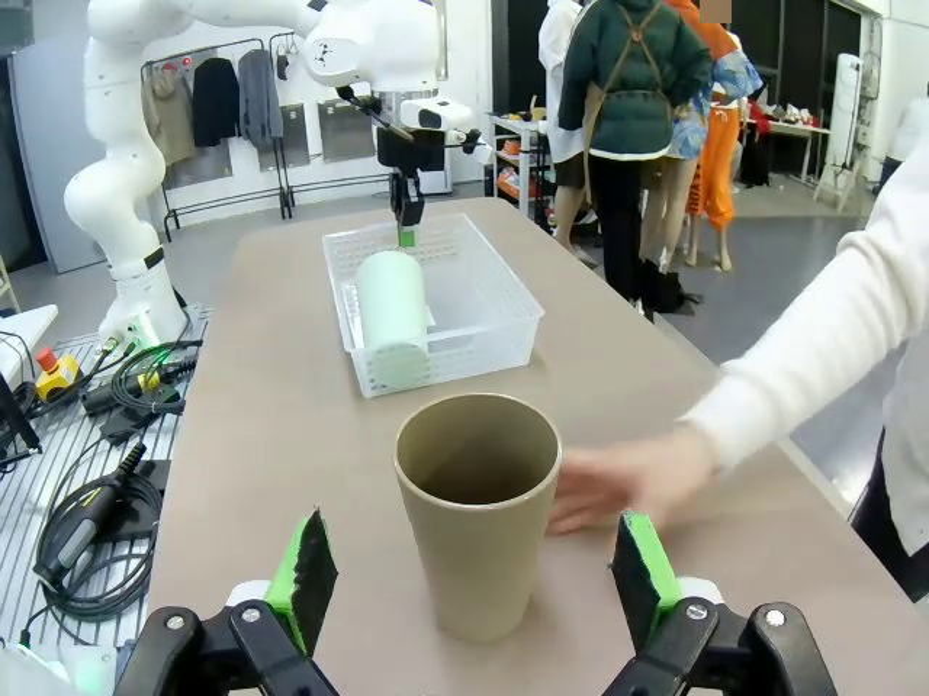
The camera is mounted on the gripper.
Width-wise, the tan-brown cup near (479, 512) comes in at 7.3 cm.
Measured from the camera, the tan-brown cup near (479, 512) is 23.0 cm away.
